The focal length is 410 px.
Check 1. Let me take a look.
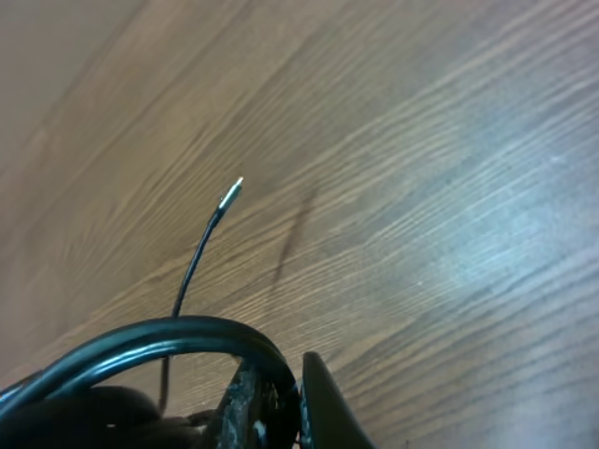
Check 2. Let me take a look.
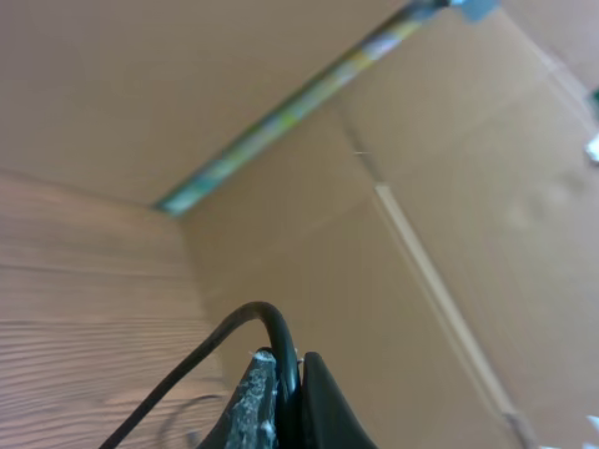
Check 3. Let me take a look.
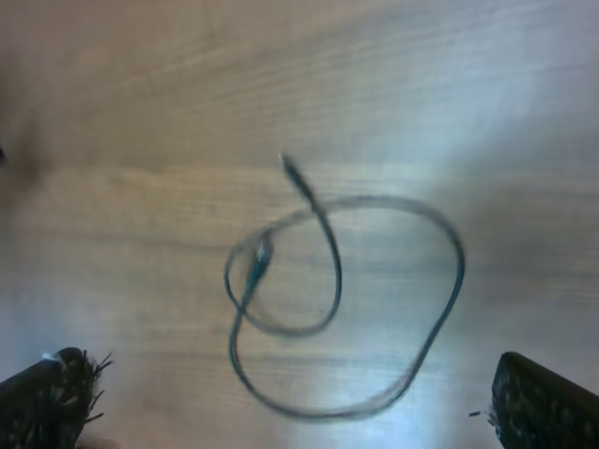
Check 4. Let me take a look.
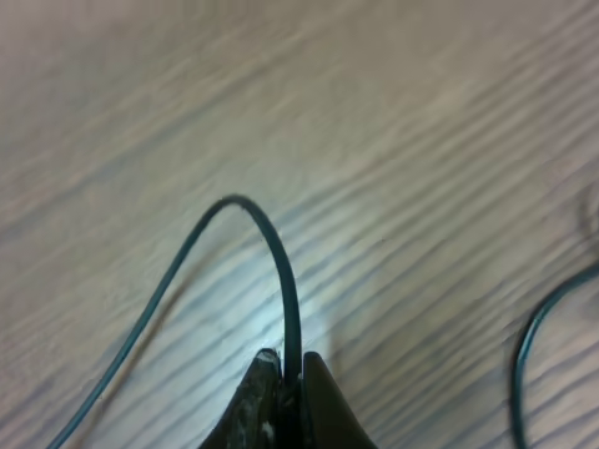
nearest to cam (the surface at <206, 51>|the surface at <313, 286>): The surface at <313, 286>
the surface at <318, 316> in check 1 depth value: 35.6 centimetres
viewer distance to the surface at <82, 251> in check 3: 46.5 centimetres
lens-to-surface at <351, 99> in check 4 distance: 22.1 centimetres
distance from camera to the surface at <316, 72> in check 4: 22.7 centimetres
